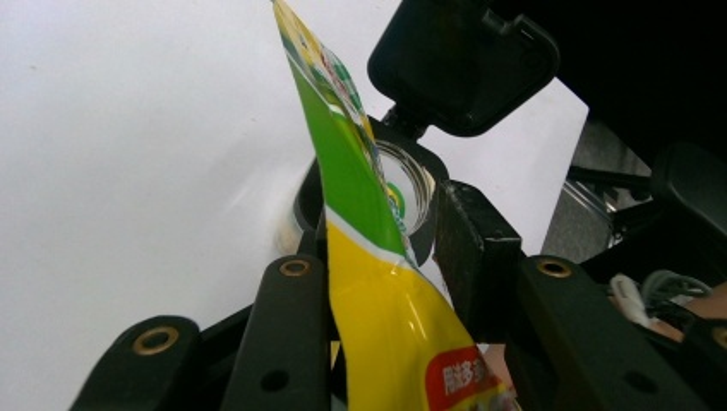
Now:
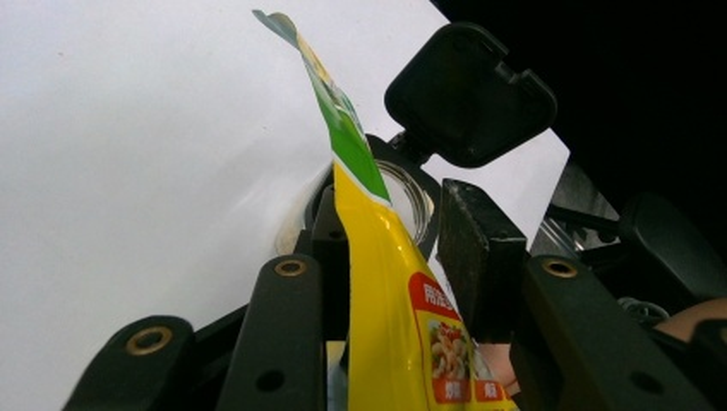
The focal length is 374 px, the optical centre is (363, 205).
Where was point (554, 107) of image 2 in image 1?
[556, 55]
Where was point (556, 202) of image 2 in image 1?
[581, 164]
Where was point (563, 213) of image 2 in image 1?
[589, 174]
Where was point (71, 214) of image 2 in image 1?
[61, 230]
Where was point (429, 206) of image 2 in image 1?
[430, 183]
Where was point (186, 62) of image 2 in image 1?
[164, 60]
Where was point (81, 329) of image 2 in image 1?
[84, 345]
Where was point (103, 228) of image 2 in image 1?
[96, 240]
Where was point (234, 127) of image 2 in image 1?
[221, 122]
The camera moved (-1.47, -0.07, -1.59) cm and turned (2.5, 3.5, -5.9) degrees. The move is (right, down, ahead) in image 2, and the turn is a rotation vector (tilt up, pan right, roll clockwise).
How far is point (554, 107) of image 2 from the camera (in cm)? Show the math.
Same point in image 1: (556, 55)
Lens distortion: small
With the camera's turn undone = (556, 55) rotated by (-2.5, -3.5, 5.9) degrees = (538, 96)
Parallax in x = 538 - 554 = -16 px
Pixels from centre = 538 - 363 = 175 px
Depth = (focal length × move right - pixels from centre × move ahead) / parallax = (374 × (-1.47) - 175 × (-1.59)) / (-16) = (-549.78 - (-278.25)) / (-16) = -271.53 / (-16) = 17.0 cm
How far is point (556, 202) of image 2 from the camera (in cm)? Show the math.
Same point in image 1: (581, 164)
Lens distortion: small
With the camera's turn undone = (581, 164) rotated by (-2.5, -3.5, 5.9) degrees = (553, 202)
Parallax in x = 553 - 556 = -3 px, too small to triangulate
Depth by eye ≈ 137.5 cm
